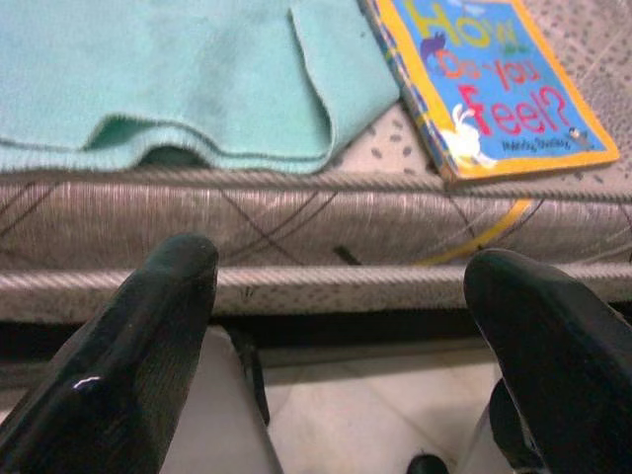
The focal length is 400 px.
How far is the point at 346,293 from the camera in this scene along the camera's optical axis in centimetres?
31.3

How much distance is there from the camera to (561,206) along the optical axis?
0.29 metres

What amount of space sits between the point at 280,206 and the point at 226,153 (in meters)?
0.04

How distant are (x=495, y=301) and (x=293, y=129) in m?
0.17

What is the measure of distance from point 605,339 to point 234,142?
0.627 ft

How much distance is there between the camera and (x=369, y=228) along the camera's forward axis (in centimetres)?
25.5

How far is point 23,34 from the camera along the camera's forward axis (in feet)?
0.71

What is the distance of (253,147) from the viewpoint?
0.717ft

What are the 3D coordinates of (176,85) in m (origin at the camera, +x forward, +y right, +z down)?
(0.220, -0.079, -0.084)

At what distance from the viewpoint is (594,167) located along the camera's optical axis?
0.30 meters

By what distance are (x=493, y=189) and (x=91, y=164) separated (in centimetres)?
23.9

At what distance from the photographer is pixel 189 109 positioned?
214 millimetres

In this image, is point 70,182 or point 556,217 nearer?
point 70,182

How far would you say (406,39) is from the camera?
0.959 feet

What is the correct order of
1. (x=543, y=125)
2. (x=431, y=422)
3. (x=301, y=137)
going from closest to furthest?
(x=301, y=137) < (x=543, y=125) < (x=431, y=422)

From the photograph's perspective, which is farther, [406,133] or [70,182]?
[406,133]

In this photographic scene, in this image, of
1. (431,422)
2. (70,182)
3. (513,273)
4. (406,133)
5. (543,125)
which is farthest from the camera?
(431,422)

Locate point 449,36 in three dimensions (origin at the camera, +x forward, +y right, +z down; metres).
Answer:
(0.313, 0.103, -0.159)

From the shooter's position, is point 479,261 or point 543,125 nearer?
point 479,261

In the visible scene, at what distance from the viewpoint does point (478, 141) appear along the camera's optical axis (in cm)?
26.8

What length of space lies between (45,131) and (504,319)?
0.21m

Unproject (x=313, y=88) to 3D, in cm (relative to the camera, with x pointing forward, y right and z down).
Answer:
(25.0, -0.4, -9.3)

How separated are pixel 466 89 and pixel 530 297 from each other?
0.25 m
